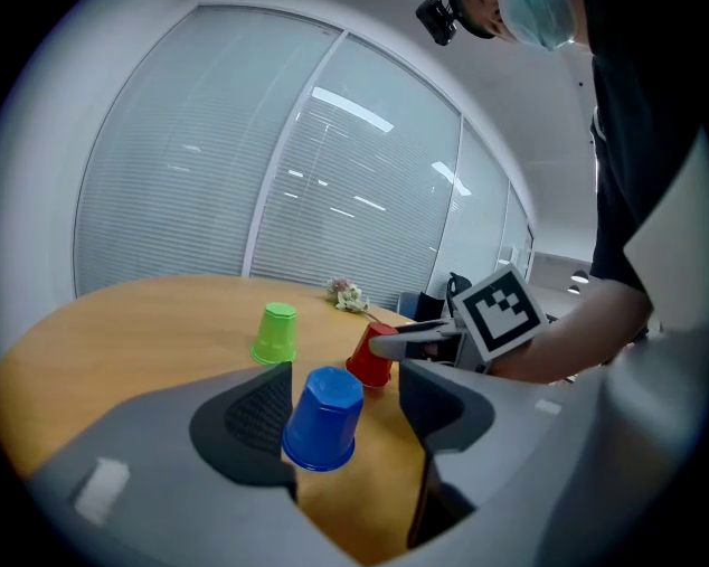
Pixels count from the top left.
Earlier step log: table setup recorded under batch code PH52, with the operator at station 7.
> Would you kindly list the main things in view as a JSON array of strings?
["blue cup", "red cup", "green cup", "wooden table", "flowers", "grippers", "black and white square marker", "glass panels with blinds", "person wearing a face mask"]
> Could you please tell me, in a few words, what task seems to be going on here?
Picking up or arranging coloured cups
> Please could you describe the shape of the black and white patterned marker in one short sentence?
The marker is a flat square.
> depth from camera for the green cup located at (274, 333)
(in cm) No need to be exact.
22 cm
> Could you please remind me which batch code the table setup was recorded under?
Batch code PH52
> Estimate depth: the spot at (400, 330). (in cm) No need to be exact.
26 cm
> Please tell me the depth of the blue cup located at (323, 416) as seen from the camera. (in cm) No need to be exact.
10 cm
